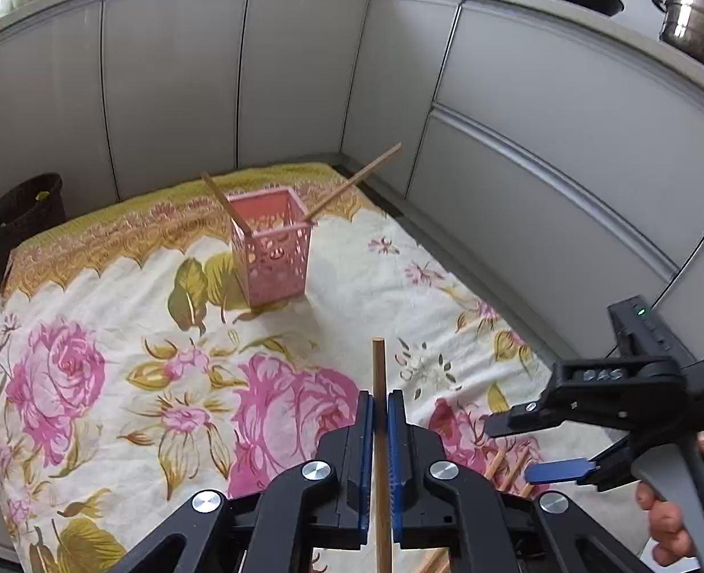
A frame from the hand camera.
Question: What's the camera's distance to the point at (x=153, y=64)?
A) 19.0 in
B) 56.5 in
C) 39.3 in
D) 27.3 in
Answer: D

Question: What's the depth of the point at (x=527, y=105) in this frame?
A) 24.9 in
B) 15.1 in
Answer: A

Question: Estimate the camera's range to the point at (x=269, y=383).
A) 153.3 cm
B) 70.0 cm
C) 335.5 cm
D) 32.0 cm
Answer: D

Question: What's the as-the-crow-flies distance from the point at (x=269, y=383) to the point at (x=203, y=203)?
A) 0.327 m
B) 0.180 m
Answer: A

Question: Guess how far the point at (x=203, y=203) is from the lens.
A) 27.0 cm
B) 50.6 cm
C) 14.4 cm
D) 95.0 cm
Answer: B

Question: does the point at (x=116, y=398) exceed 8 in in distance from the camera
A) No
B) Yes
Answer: B

